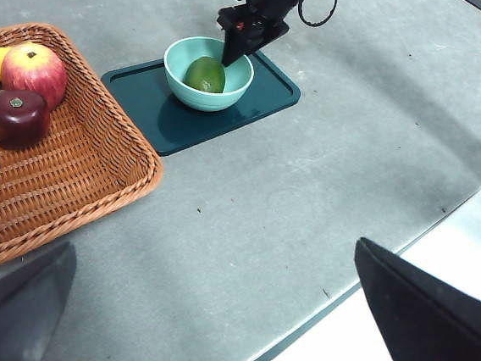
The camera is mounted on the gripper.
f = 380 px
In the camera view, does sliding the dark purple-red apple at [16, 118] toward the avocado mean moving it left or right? Right.
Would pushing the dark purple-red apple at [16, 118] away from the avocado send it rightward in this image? No.
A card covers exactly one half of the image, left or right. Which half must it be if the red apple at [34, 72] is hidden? Left.
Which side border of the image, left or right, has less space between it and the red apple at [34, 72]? Left.
